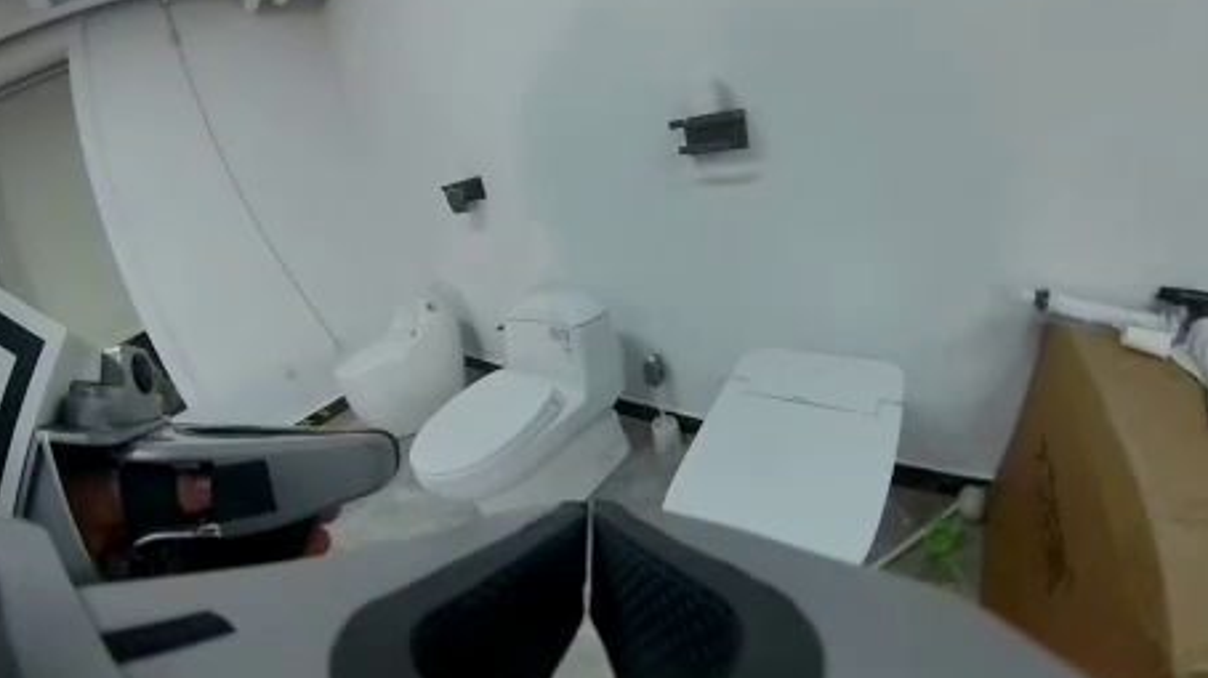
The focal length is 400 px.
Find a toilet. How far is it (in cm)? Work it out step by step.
Pixel: (536, 434)
Edges: (476, 504), (610, 326)
Span in pixels = sqrt((610 - 476)**2 + (504 - 326)**2) = 223 px
Actual span ~ 65.7 cm
Depth = focal length * actual span / span in pixels = 400 * 65.7 / 223 = 117.8 cm
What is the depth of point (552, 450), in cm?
115.7
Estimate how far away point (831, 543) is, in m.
0.52
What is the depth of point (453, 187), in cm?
161.8
